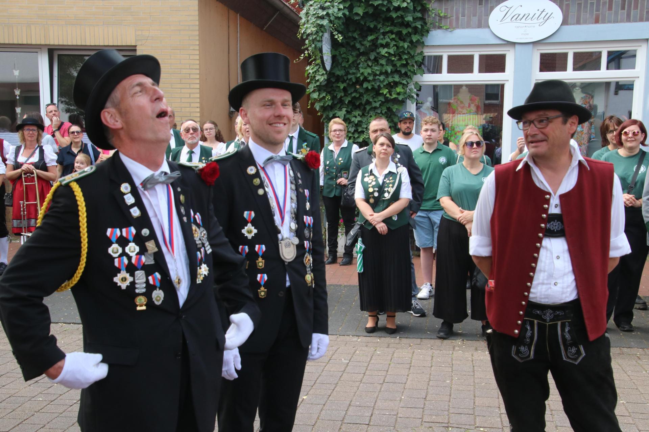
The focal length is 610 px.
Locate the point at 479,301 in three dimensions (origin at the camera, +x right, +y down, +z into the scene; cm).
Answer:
(150, 83, 586)

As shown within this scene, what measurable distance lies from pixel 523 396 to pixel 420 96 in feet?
27.6

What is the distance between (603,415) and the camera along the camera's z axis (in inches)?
113

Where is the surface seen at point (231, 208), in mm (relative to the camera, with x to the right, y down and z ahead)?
(-454, -37, 2963)

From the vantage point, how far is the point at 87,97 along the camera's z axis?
2264mm

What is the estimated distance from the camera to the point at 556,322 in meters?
2.91

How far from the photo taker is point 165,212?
7.41ft

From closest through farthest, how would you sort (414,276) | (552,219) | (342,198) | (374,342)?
(552,219), (374,342), (414,276), (342,198)

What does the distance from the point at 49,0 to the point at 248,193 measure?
8.88 meters

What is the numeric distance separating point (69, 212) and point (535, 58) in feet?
31.3

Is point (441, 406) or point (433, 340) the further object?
point (433, 340)

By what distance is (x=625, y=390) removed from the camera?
4.68 m

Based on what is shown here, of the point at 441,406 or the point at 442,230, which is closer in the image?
the point at 441,406

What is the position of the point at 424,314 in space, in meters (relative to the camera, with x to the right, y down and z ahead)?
(1.13, 1.12, 6.85)

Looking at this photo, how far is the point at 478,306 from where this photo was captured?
19.3ft

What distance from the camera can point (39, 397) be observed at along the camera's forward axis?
15.2 feet

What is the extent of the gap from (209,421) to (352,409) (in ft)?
7.33

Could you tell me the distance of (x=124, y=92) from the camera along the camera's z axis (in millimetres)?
2219

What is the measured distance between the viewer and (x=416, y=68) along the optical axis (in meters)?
10.4

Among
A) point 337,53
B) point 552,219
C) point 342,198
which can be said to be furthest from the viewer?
point 337,53

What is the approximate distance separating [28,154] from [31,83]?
213 cm

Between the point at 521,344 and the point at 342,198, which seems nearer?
the point at 521,344

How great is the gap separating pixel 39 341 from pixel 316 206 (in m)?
1.60
